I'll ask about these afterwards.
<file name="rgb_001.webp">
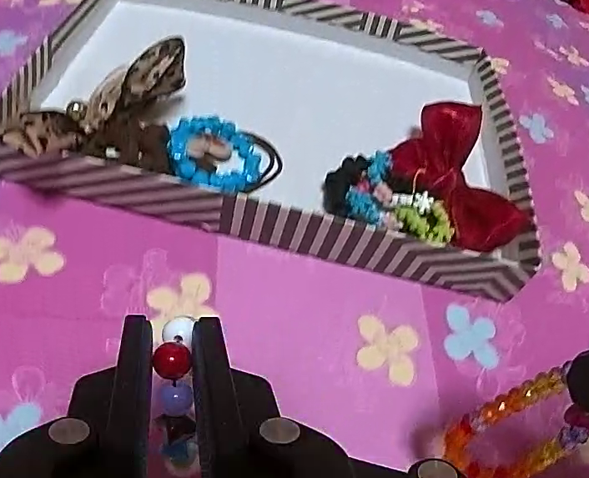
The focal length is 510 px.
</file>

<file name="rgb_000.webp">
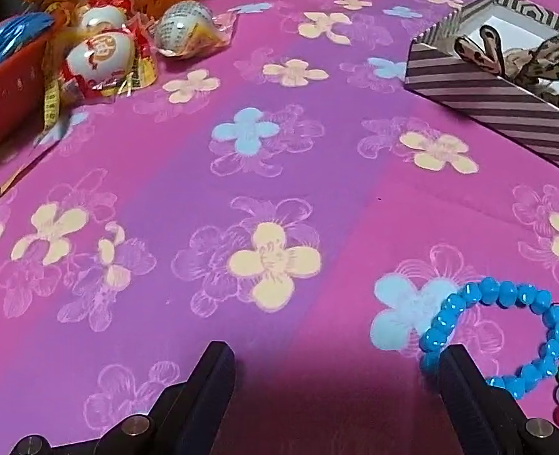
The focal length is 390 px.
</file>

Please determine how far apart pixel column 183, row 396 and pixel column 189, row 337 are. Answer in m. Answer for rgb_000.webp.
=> Between pixel column 183, row 396 and pixel column 189, row 337, the distance is 0.059 m.
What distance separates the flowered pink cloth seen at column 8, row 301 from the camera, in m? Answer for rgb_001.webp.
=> From the lens, the flowered pink cloth seen at column 8, row 301 is about 0.228 m away.
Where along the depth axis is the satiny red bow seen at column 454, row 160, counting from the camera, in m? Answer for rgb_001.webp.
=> The depth at the satiny red bow seen at column 454, row 160 is 0.324 m.
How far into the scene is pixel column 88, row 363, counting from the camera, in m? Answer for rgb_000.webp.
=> Along the camera's viewing axis, pixel column 88, row 363 is 0.141 m out.
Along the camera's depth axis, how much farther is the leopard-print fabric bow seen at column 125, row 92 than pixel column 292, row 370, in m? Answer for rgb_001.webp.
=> With pixel column 292, row 370 set to zero depth, the leopard-print fabric bow seen at column 125, row 92 sits at 0.041 m.
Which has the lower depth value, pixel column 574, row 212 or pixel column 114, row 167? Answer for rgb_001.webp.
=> Between pixel column 574, row 212 and pixel column 114, row 167, the one more in the foreground is pixel column 114, row 167.
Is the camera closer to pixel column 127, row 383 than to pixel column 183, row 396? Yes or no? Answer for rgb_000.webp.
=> No.
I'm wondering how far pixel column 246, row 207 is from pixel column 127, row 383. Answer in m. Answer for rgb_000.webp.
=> The actual distance between pixel column 127, row 383 and pixel column 246, row 207 is close to 0.096 m.
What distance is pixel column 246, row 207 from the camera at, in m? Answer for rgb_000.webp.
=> As far as I can tell, pixel column 246, row 207 is 0.185 m from the camera.
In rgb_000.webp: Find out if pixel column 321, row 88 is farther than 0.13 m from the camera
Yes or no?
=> Yes.
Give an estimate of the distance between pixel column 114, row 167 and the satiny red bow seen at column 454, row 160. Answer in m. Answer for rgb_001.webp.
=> A straight line from pixel column 114, row 167 to the satiny red bow seen at column 454, row 160 would be 0.212 m long.
